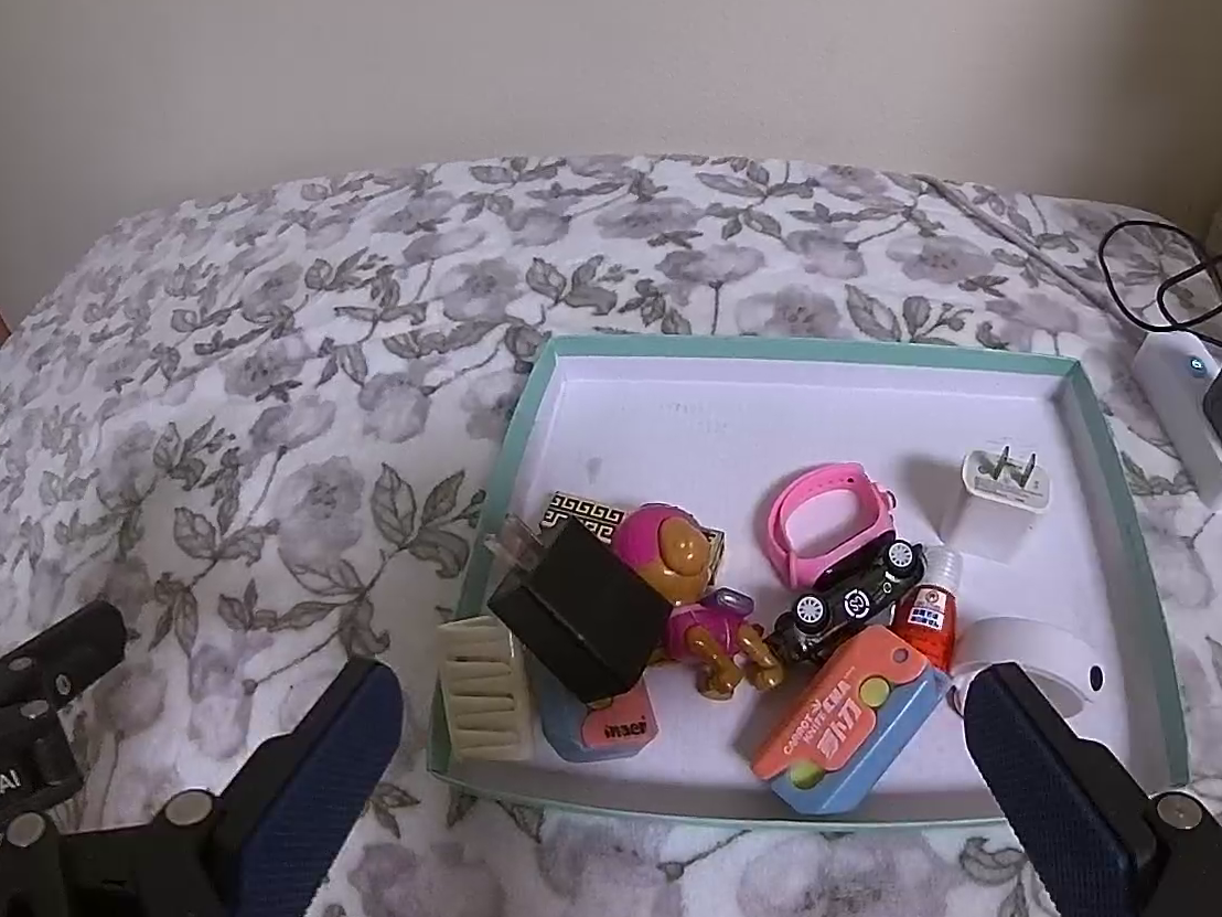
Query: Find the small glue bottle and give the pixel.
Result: [931, 610]
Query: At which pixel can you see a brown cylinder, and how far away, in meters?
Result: Not in this picture.
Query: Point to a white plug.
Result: [1003, 500]
